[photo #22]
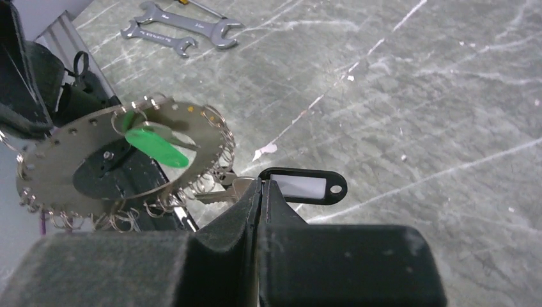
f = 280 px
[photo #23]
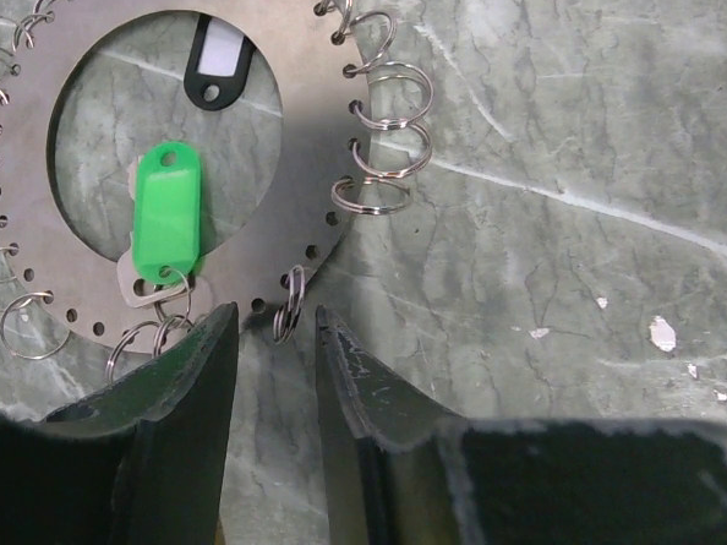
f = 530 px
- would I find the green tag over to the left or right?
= left
